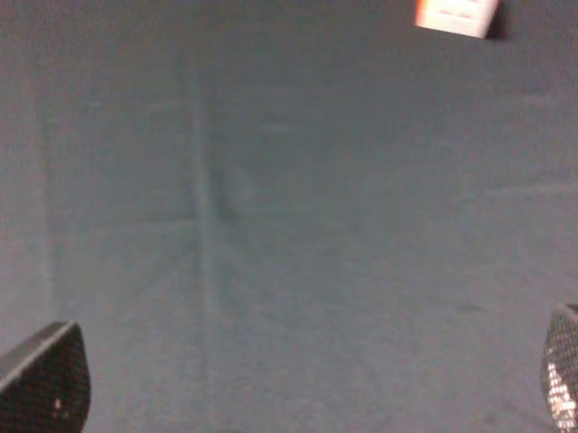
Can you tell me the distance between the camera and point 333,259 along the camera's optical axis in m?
0.389

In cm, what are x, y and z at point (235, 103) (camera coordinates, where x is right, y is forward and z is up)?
(-4.4, 45.8, 9.2)

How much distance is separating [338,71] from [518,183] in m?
0.177

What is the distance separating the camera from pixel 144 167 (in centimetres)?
42.0

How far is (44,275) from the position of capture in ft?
1.215

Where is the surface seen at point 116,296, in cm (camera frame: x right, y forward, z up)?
(-11.3, 36.5, -5.5)

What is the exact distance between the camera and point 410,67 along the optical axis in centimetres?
49.2

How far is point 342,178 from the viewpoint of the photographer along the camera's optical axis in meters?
0.425

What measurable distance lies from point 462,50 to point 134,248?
342 mm

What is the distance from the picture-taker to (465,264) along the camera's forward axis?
392 millimetres

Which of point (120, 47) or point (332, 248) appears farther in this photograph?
point (120, 47)

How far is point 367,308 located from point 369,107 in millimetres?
180

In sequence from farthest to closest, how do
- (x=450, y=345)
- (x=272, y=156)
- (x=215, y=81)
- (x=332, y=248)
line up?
1. (x=215, y=81)
2. (x=272, y=156)
3. (x=332, y=248)
4. (x=450, y=345)

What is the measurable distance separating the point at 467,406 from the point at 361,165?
189mm

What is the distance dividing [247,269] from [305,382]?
86 mm

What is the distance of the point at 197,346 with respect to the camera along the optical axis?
352 mm

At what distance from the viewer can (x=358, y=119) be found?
45.6 cm

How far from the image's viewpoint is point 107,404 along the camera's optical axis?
0.331 metres

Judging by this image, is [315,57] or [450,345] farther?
[315,57]

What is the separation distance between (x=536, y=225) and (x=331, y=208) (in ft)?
0.500

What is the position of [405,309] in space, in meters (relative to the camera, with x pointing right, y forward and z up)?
(0.080, 0.372, -0.065)

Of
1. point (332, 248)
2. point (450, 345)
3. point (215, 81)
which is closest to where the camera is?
point (450, 345)

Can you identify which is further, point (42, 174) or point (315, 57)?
point (315, 57)
